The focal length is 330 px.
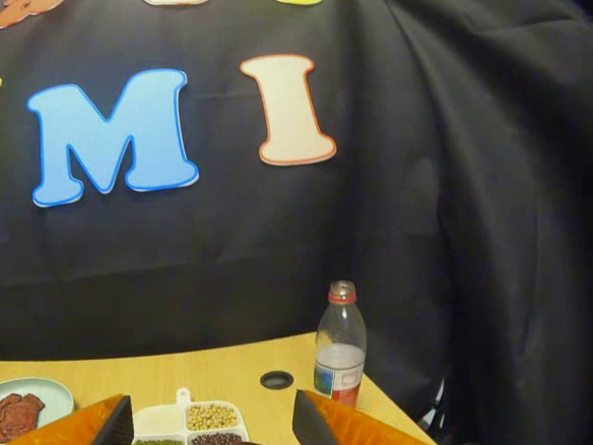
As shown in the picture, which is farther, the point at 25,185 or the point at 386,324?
the point at 386,324

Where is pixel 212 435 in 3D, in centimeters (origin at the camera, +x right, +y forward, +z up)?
(-8.8, 31.8, -30.3)

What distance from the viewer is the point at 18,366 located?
0.415 metres

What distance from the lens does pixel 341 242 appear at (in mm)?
704

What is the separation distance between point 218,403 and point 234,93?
650 millimetres

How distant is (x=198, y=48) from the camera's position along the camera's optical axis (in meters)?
0.608

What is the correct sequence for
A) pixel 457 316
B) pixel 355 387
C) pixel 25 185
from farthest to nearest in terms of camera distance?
pixel 457 316 → pixel 25 185 → pixel 355 387

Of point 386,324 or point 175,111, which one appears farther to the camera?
point 386,324

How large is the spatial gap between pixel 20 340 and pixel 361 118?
0.970 meters

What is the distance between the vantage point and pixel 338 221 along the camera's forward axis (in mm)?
699

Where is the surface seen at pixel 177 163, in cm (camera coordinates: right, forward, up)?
(-22.8, 60.2, 13.8)

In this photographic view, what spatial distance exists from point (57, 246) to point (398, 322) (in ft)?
2.487

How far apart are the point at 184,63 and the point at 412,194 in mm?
575

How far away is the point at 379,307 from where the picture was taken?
69.0 centimetres

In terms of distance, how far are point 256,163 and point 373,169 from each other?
252 mm

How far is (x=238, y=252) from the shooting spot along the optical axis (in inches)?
25.17

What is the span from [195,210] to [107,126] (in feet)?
0.902

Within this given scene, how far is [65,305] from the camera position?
1.731 feet

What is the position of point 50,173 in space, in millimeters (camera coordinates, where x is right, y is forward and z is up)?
(-484, 515, 133)

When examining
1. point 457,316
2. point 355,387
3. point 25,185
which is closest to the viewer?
point 355,387

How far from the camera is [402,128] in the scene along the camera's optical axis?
0.675 meters

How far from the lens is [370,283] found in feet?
2.284

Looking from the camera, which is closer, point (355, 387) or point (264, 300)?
point (355, 387)
